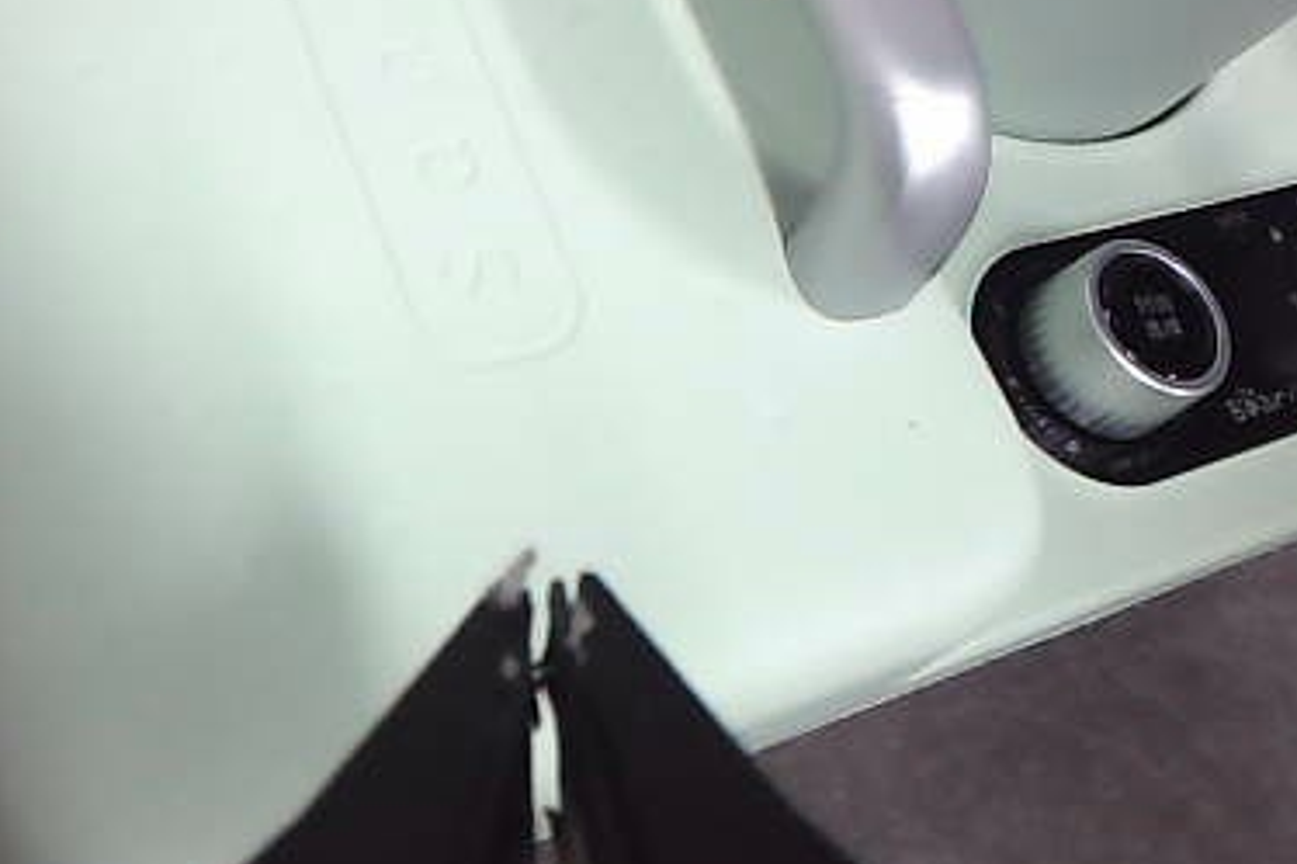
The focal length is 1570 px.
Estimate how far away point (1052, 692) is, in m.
0.338
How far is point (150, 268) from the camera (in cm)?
20.9
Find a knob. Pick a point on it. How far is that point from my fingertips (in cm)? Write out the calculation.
Where the fingertips would meet: at (559, 630), depth ≈ 12.3 cm
Knob: at (1125, 334), depth ≈ 28.8 cm
Forward = object depth − fingertip depth = 28.8 − 12.3 = 16.5 cm
Right of the fingertips ≈ 10.4 cm
Down from the fingertips ≈ -1.4 cm
Distance = √(forward² + right² + down²) = √(16.5² + 10.4² + (-1.4)²) = 19.6 cm
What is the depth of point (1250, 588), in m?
0.372
